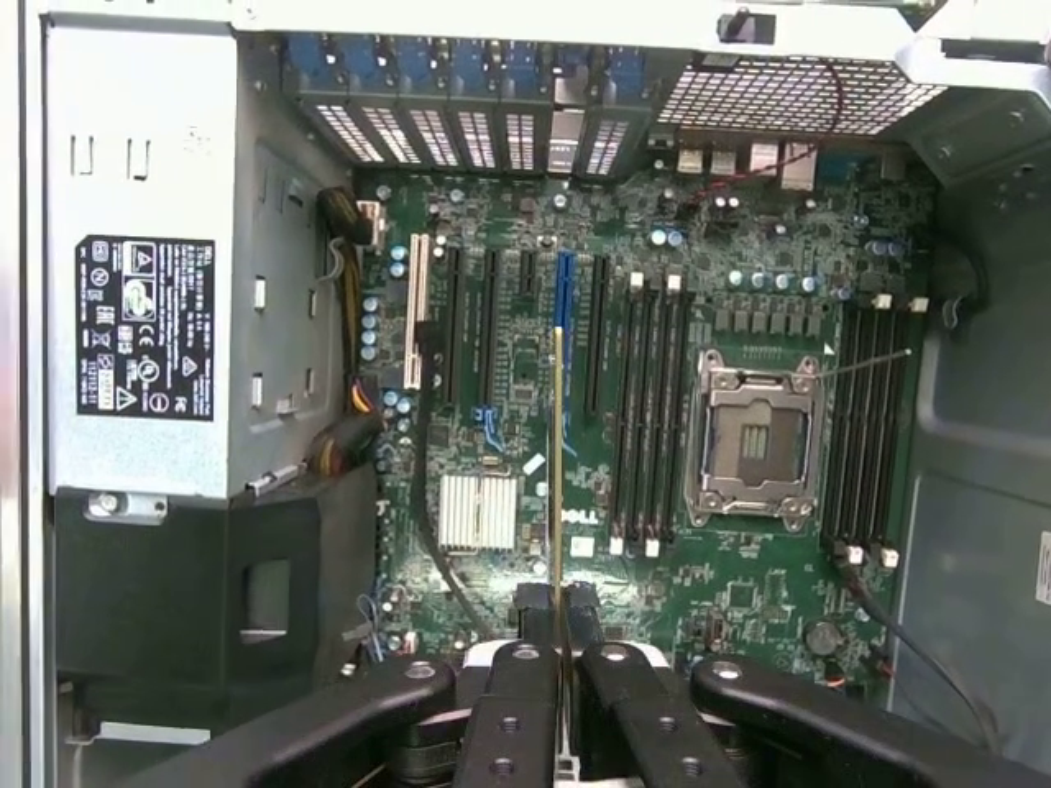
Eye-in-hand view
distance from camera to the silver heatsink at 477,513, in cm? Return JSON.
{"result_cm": 37.3}
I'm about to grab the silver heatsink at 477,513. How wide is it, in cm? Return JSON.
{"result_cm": 4.3}
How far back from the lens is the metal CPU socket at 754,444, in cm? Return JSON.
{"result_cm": 37.2}
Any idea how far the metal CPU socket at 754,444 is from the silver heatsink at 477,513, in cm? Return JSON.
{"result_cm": 16.5}
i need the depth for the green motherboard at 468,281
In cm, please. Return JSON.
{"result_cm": 36.9}
